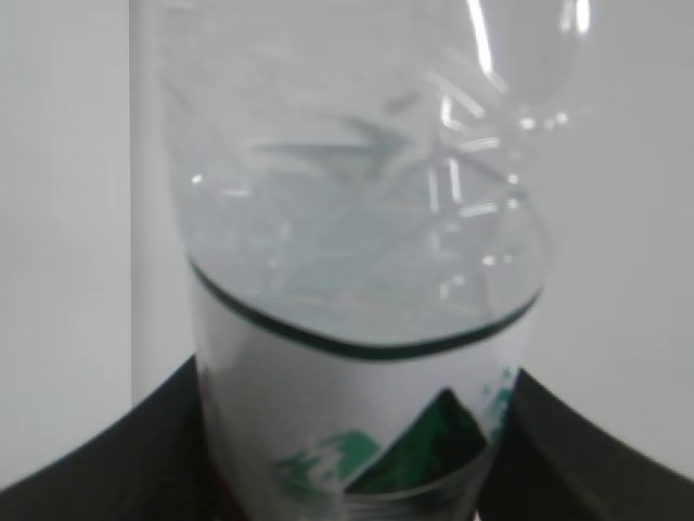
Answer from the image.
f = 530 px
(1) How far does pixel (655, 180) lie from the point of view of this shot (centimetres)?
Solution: around 36.1 centimetres
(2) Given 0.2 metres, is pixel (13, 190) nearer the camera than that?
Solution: no
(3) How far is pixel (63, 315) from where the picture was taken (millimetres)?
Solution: around 412 millimetres
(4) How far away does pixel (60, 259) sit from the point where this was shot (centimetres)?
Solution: around 42.3 centimetres
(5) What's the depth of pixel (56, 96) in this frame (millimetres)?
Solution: around 462 millimetres
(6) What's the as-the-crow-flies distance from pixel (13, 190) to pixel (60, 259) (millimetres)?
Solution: around 63 millimetres
